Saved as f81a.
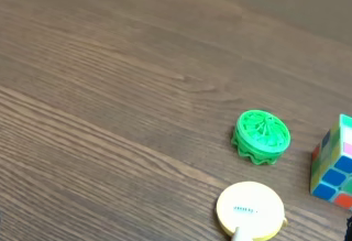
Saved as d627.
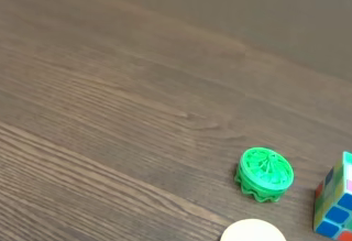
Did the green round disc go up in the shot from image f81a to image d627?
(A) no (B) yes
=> A
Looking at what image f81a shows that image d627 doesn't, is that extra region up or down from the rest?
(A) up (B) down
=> B
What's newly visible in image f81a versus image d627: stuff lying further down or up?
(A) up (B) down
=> B
